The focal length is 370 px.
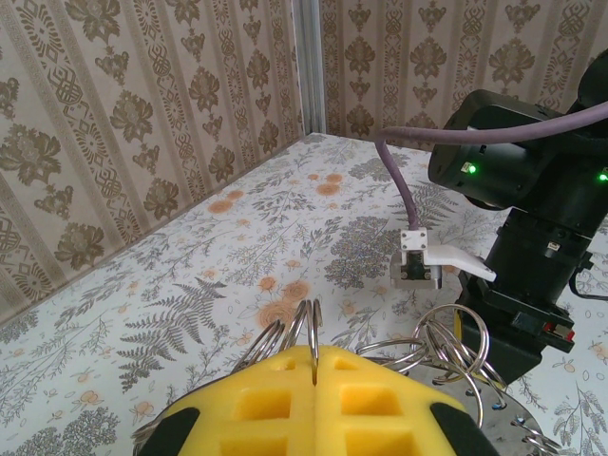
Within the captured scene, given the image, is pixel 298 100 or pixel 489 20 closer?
pixel 489 20

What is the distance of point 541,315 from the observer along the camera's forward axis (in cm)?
25.0

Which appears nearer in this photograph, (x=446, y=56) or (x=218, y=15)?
(x=218, y=15)

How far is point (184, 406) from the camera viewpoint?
6.5 centimetres

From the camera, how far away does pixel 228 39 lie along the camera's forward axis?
0.638m

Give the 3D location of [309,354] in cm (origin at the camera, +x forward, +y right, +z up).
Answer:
(8.4, 0.0, -2.9)

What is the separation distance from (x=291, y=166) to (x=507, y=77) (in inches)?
16.07

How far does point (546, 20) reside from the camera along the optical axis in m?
0.559

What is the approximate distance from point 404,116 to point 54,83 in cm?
60.6

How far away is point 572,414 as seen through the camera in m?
0.296

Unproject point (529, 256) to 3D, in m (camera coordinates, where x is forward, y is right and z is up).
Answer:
(0.263, 0.159, -0.020)

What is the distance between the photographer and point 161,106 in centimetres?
56.7

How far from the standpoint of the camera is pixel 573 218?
0.249 metres

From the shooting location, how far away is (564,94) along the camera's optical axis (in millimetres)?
594

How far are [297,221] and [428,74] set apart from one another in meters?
0.398

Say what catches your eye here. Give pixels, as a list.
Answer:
- keyring [313,328]

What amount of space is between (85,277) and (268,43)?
0.532 metres
